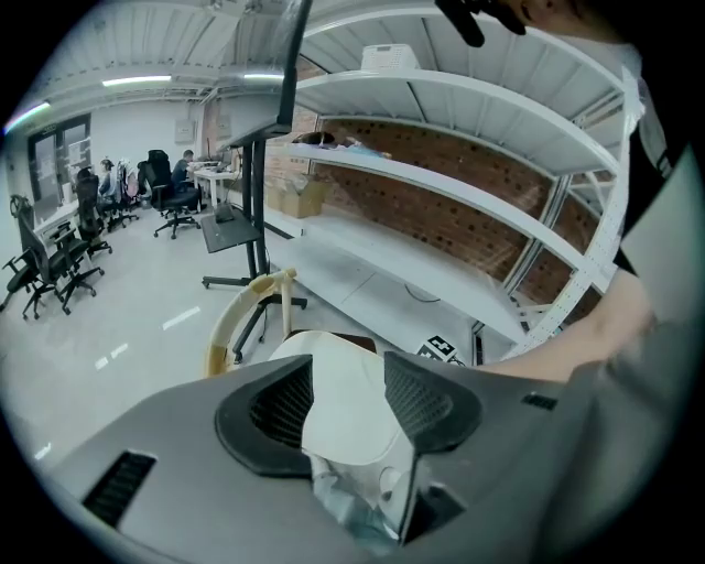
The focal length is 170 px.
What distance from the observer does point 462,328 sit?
1.143 meters

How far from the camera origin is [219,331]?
0.247 meters

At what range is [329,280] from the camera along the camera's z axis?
1.292 m

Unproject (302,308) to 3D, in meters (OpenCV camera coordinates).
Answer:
(-0.351, 0.239, 1.209)

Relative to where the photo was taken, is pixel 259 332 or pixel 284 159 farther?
pixel 284 159

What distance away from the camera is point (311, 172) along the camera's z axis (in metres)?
1.526

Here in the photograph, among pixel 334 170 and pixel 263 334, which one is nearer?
pixel 263 334

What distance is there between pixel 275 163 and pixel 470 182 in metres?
2.117

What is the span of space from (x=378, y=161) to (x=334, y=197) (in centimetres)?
99.9

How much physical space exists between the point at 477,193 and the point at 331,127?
4.871 feet

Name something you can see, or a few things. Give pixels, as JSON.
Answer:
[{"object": "cushion", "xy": [347, 397]}]

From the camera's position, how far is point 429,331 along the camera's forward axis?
1.065 m

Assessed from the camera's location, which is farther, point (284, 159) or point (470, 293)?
point (284, 159)

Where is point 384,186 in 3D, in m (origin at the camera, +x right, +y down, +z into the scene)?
(0.294, -0.745, 1.255)

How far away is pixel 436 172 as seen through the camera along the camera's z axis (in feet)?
3.286

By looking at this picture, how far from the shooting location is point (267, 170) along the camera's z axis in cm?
188.7

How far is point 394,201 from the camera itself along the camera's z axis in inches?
49.56

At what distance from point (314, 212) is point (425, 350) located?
1072 mm
